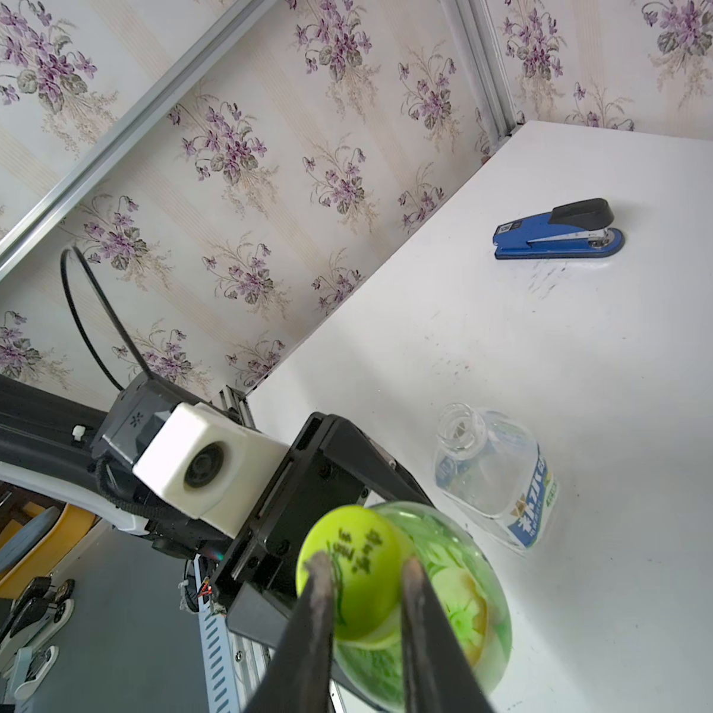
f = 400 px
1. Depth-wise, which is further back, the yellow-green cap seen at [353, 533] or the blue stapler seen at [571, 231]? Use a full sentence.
From the camera's viewpoint, the farther of the yellow-green cap seen at [353, 533] and the blue stapler seen at [571, 231] is the blue stapler.
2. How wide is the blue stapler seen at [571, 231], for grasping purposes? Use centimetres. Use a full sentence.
For the blue stapler seen at [571, 231], the width is 5.7cm.
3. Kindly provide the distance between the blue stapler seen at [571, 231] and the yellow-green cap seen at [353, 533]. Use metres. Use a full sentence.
A string stretched from the blue stapler seen at [571, 231] to the yellow-green cap seen at [353, 533] would measure 0.499m.
